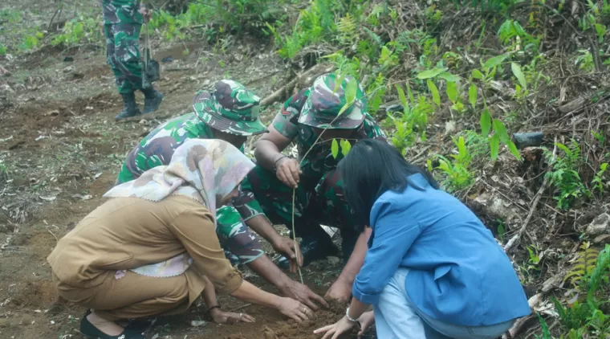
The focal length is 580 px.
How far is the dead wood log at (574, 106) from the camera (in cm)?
352.1
